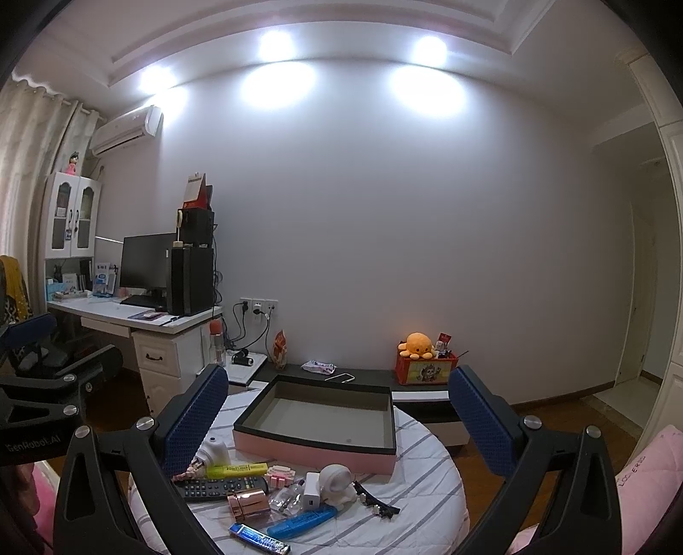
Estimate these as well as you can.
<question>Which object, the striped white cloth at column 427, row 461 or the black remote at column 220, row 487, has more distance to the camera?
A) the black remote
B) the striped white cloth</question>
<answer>B) the striped white cloth</answer>
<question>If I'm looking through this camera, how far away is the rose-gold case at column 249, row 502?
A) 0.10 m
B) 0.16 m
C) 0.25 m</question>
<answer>C) 0.25 m</answer>
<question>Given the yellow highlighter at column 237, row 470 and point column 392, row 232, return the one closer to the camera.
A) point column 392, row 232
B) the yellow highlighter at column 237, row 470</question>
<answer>B) the yellow highlighter at column 237, row 470</answer>
